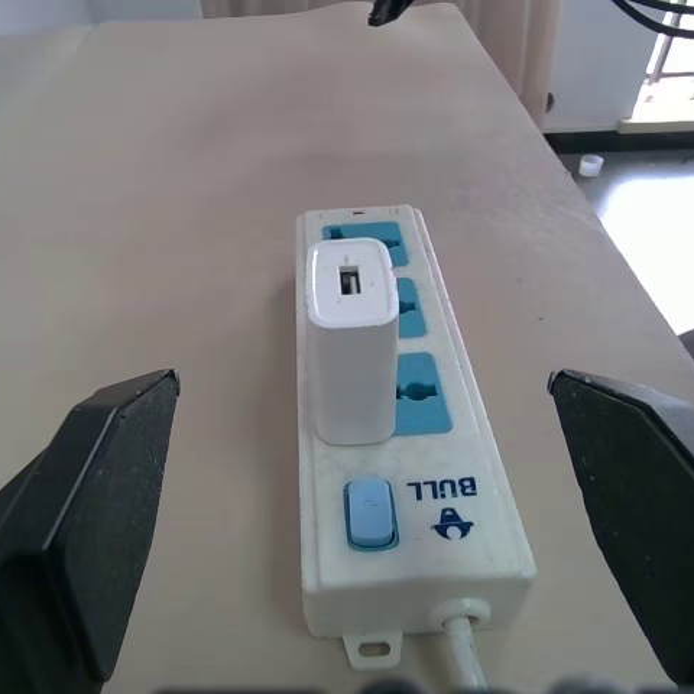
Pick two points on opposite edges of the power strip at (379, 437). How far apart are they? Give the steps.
Real size: about 5.7 cm
Endpoints: (299, 443), (491, 431)
Apparent size = sqrt((491 - 299)^2 + (443 - 431)^2) = 192 px
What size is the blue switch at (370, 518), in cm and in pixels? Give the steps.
Real size: about 1.9 cm
Endpoints: (367, 478), (373, 550)
Apparent size = sqrt((373 - 367)^2 + (550 - 478)^2) = 72 px
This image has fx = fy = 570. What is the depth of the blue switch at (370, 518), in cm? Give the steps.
Depth = focal length * real size / apparent size = 570 * 1.9 / 72 = 15.0 cm
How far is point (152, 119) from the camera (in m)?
0.43
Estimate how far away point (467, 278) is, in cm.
27.3
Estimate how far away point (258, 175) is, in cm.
35.6
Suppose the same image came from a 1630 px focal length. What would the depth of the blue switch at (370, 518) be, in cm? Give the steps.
Depth = focal length * real size / apparent size = 1630 * 1.9 / 72 = 43.0 cm
